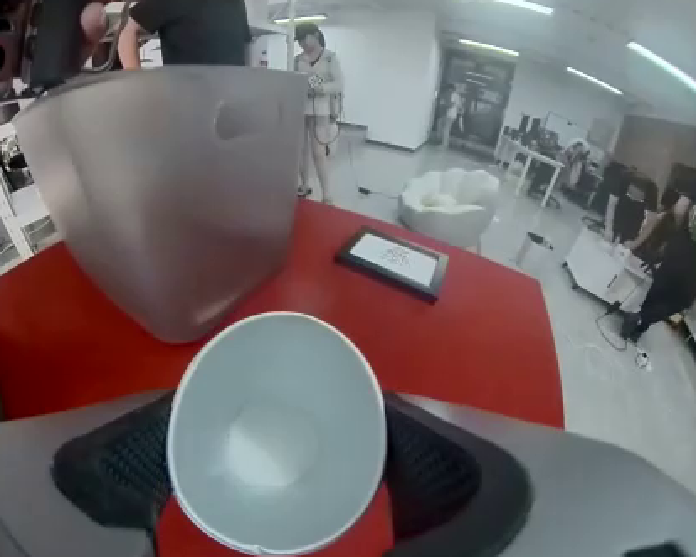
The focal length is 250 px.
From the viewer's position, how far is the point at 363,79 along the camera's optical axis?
465.0 centimetres

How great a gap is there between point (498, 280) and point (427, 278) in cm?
15.5

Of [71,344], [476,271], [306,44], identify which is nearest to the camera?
[71,344]

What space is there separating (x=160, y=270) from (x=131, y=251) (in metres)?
0.03

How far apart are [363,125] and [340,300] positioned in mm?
6051

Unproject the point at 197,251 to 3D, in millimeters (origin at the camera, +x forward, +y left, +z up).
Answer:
(176, 118, 21)

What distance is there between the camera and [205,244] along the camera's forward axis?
7.20 inches

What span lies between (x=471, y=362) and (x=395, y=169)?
411.1cm

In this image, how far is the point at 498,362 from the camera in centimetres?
29.7

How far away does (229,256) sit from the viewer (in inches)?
8.62

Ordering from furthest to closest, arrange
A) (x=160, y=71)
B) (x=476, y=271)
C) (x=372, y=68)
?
(x=372, y=68)
(x=476, y=271)
(x=160, y=71)

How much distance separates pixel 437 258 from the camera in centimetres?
41.0

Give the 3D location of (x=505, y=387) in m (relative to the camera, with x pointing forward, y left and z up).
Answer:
(0.271, -0.184, -0.123)

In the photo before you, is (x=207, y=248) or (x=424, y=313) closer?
(x=207, y=248)

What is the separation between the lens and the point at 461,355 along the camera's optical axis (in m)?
0.29

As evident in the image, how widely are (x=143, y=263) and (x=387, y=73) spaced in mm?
6129

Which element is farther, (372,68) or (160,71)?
(372,68)

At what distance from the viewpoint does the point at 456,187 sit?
91.26 inches

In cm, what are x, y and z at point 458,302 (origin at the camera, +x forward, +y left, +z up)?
(36.3, -15.8, -3.4)

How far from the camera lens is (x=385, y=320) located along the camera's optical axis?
12.36 inches

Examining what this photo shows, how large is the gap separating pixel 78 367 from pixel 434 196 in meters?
2.39

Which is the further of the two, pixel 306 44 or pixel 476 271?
pixel 306 44

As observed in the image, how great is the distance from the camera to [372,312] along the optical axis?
0.32m
